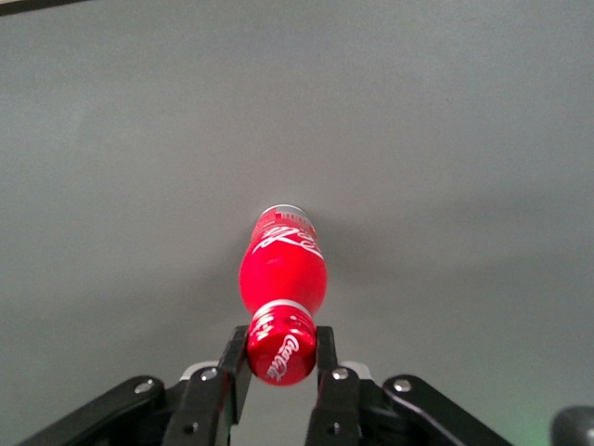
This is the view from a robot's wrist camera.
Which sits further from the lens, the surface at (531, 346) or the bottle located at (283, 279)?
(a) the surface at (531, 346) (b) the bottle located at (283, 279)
a
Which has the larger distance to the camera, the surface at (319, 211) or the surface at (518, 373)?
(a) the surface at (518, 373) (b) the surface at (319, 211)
a
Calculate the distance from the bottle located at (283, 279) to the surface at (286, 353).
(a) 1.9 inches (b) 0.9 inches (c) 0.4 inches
a
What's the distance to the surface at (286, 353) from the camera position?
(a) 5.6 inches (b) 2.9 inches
a
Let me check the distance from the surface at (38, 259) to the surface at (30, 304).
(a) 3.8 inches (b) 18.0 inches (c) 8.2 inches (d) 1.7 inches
d
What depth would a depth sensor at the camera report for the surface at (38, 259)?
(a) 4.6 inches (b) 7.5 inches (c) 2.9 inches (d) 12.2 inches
d
